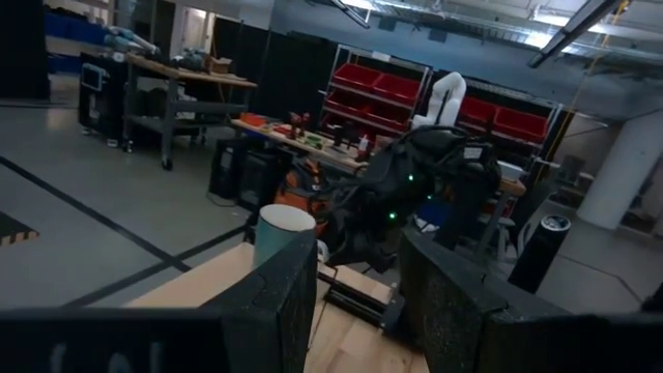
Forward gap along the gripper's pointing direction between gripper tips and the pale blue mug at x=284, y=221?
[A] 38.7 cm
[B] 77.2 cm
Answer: [A]
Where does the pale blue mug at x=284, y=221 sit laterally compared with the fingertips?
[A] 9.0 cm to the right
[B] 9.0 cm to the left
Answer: [B]
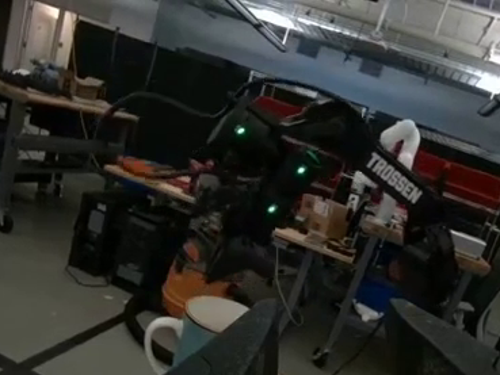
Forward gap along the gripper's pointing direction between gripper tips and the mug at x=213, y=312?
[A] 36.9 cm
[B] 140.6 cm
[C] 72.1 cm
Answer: [A]
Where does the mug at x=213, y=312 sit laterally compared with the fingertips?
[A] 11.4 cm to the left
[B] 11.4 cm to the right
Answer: [A]
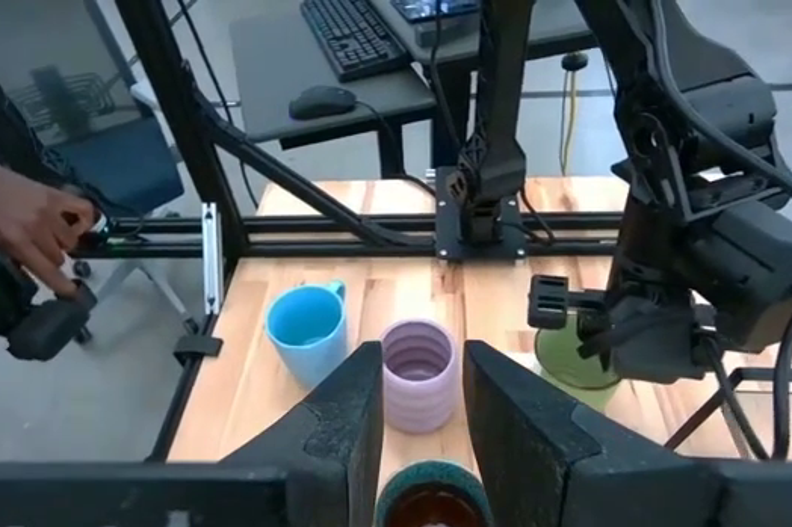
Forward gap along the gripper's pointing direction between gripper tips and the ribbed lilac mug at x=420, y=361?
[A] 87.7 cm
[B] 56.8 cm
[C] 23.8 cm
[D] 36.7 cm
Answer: [D]
